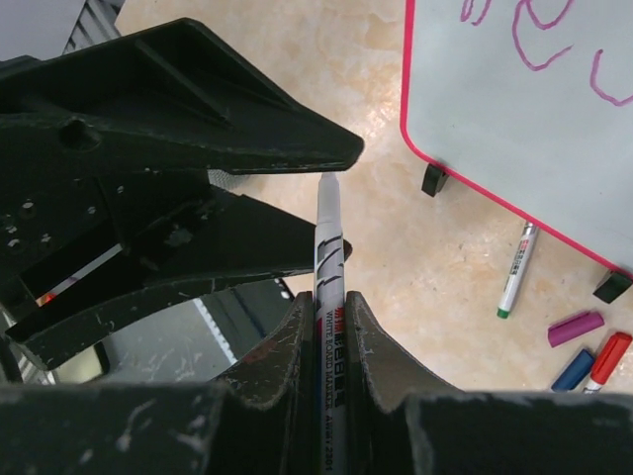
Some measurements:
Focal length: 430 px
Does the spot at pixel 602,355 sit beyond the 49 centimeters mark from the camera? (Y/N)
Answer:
N
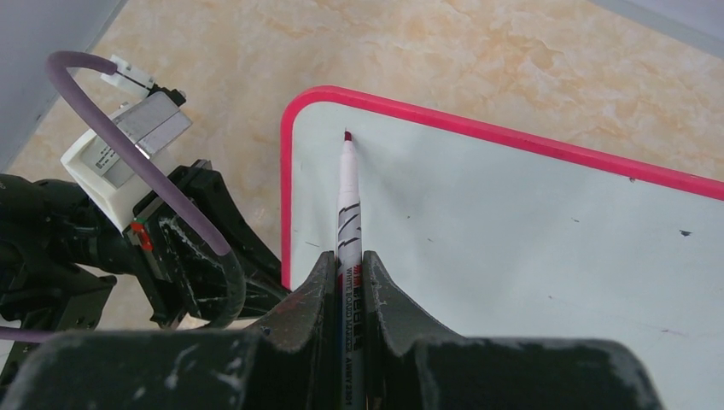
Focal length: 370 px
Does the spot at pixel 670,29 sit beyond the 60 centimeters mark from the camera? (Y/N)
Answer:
N
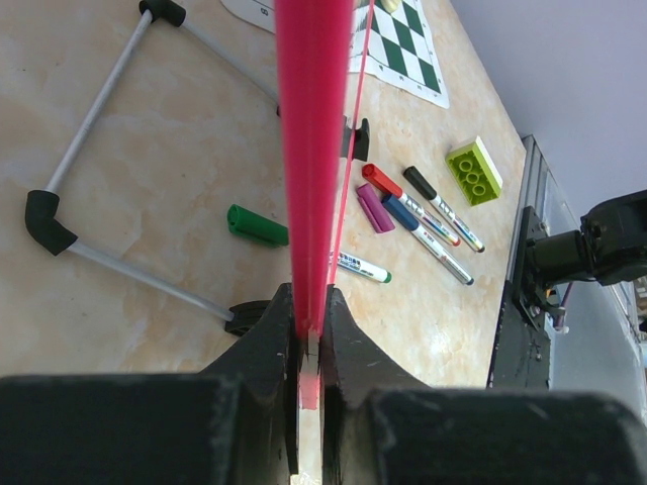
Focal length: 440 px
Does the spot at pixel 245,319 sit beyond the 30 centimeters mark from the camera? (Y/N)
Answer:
N
